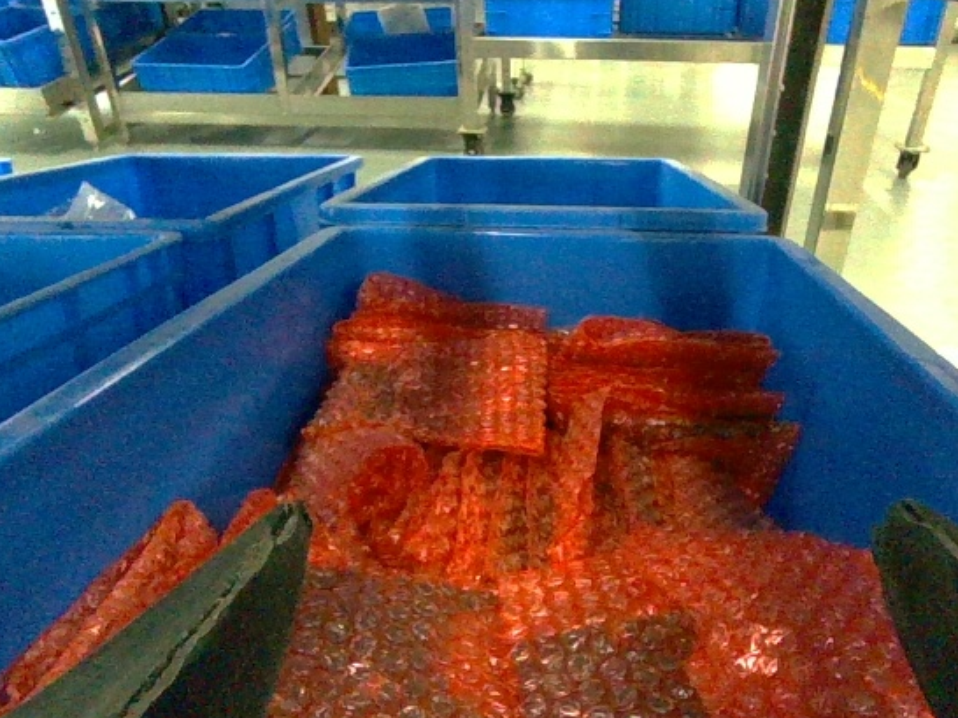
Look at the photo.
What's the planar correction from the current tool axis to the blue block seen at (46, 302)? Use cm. You'd move 28.0 centimeters left and 9.6 centimeters down.
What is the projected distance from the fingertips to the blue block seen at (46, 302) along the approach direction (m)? 0.272 meters along the approach axis.
